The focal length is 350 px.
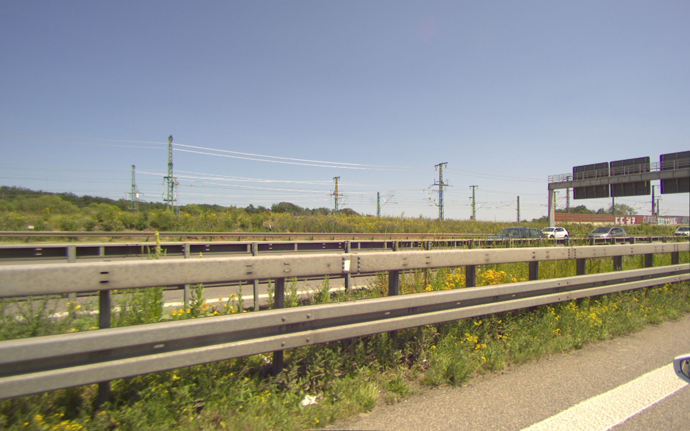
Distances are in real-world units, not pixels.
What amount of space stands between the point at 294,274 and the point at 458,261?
2099 mm

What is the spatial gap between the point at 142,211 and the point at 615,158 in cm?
5195

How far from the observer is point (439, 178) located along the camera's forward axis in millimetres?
64415

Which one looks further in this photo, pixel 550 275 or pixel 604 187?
pixel 604 187

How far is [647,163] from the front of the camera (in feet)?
133

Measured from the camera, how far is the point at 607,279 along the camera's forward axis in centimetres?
581

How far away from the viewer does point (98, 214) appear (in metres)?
26.4

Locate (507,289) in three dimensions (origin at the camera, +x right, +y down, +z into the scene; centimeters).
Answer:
(197, 84, 436)

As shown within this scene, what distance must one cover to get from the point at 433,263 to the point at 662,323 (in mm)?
4277

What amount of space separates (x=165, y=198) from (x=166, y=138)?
22.8 ft

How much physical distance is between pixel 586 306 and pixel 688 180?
46.9 meters

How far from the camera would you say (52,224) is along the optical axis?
80.8 feet

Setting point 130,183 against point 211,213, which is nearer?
point 211,213

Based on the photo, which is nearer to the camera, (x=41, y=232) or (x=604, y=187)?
(x=41, y=232)

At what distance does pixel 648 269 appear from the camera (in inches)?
251

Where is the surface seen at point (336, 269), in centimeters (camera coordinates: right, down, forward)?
(-11, 47, 335)

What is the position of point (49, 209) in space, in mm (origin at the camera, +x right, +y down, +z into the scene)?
(-21502, -566, 25520)

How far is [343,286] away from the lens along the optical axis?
632cm

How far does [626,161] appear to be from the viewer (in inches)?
1677

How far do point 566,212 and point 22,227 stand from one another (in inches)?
2928

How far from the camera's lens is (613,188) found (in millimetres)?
43776

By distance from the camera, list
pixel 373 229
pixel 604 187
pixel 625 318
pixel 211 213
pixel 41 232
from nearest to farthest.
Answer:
pixel 625 318
pixel 41 232
pixel 211 213
pixel 373 229
pixel 604 187

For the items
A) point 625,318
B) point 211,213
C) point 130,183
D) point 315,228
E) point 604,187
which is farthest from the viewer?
point 130,183
